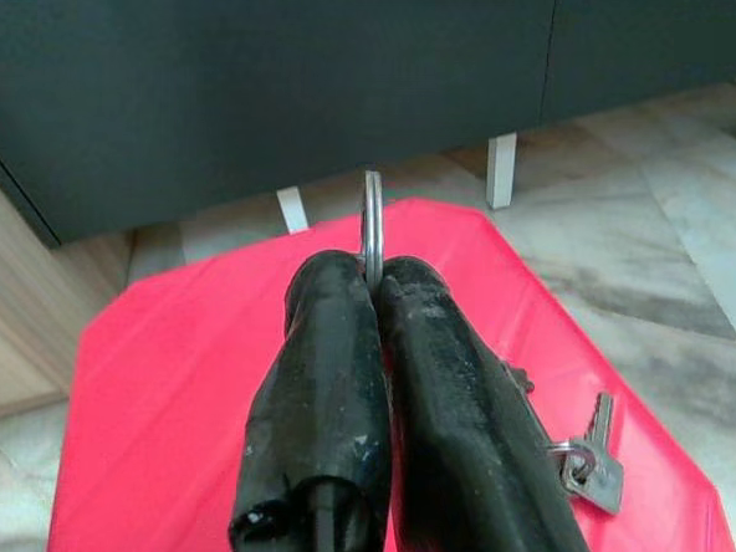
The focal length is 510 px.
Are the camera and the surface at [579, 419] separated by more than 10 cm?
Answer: Yes
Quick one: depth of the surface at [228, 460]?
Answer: 23.5 cm
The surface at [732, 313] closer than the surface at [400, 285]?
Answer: No
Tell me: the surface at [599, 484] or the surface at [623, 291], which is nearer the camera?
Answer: The surface at [599, 484]
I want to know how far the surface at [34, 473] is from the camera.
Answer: 72.0 cm
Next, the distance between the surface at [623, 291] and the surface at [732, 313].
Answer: 15.1 cm
